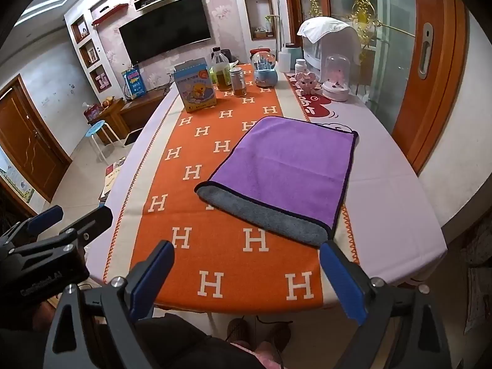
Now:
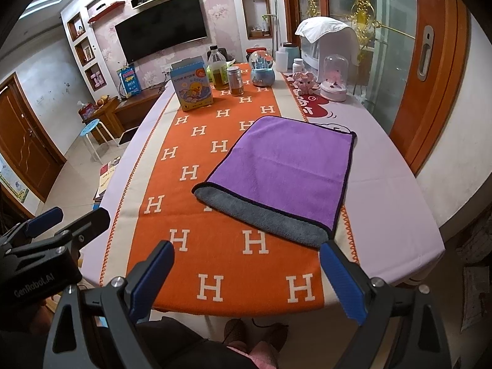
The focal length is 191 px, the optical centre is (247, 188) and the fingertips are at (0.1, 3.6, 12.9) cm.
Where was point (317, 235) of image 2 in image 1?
[317, 234]
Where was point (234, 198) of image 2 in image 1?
[235, 197]
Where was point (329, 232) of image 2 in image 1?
[329, 231]
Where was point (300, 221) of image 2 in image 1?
[300, 220]
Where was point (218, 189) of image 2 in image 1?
[220, 188]
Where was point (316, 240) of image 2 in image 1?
[315, 238]
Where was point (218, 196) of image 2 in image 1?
[219, 195]
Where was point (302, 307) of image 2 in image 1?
[301, 305]
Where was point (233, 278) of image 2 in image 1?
[233, 275]
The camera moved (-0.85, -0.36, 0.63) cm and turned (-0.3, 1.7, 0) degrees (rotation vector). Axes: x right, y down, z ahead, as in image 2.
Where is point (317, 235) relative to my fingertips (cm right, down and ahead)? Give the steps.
In image 1: (317, 234)
Lens distortion: small
Without the rotation = (317, 234) rotated by (0.3, -1.7, 0) degrees = (311, 232)
Disparity in x = 311 − 317 = -6 px, too small to triangulate
Depth ≈ 29.6 cm
Right of the camera ≈ 11.8 cm
Down from the camera ≈ 8.0 cm
From the fingertips = (right, down, depth) − fingertips = (11.8, 8.0, 29.6) − (0.1, 3.6, 12.9) = (11.7, 4.4, 16.7) cm
Would the fingertips close on that exact spot? no
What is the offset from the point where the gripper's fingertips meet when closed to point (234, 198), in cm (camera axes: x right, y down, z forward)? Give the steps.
In image 1: (235, 197)
Lens distortion: small
Without the rotation = (235, 197) rotated by (0.3, -1.7, 0) degrees = (229, 196)
Disparity in x = 229 − 234 = -5 px, too small to triangulate
Depth ≈ 36.3 cm
Right of the camera = (x − centre x) × depth / focal length = (234 − 247) × 36.3 / 191 = -2.5 cm
Down from the camera = (y − centre y) × depth / focal length = (198 − 188) × 36.3 / 191 = 1.9 cm
From the fingertips = (right, down, depth) − fingertips = (-2.5, 1.9, 36.3) − (0.1, 3.6, 12.9) = (-2.6, -1.7, 23.4) cm
Would the fingertips close on that exact spot? no
